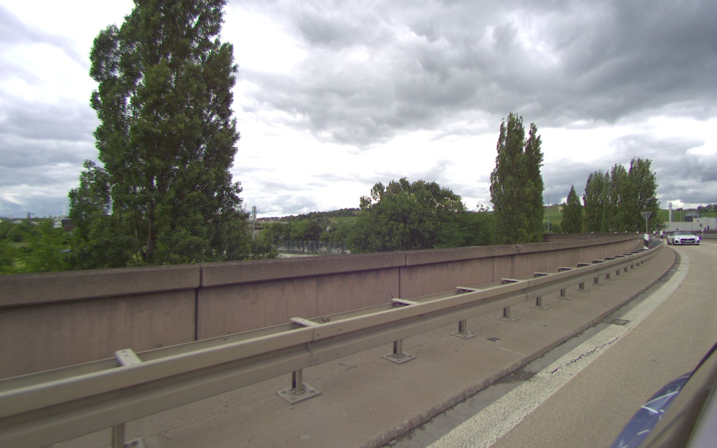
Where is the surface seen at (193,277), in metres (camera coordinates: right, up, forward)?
(-6.61, -2.07, 14.99)

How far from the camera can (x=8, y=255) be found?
62073 millimetres

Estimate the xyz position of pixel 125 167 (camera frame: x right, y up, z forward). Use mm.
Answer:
(-8081, 1895, 12891)

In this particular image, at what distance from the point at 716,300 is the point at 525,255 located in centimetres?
377

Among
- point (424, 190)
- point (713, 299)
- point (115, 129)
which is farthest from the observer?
point (424, 190)

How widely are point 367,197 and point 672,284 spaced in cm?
4496

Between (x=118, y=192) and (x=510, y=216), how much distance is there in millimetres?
38568

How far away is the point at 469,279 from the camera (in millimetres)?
7039

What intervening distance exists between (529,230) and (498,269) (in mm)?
37729

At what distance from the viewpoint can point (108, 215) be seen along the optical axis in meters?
13.0

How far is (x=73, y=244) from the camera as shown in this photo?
1360cm

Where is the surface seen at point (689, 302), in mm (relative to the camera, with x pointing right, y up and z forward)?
(6608, -1515, 7619)

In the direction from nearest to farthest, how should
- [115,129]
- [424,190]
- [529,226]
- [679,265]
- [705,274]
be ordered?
1. [705,274]
2. [115,129]
3. [679,265]
4. [529,226]
5. [424,190]

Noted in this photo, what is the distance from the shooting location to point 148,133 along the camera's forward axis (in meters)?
13.7

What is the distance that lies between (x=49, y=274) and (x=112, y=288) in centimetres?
1287

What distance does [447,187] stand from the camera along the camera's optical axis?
55.9 metres

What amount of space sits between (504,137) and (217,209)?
122 feet

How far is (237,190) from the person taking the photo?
51.5ft

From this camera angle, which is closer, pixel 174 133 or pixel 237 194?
pixel 174 133

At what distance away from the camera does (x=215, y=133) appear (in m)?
14.4

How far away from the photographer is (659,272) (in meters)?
12.1

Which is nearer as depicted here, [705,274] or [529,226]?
[705,274]

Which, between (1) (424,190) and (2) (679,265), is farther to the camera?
(1) (424,190)
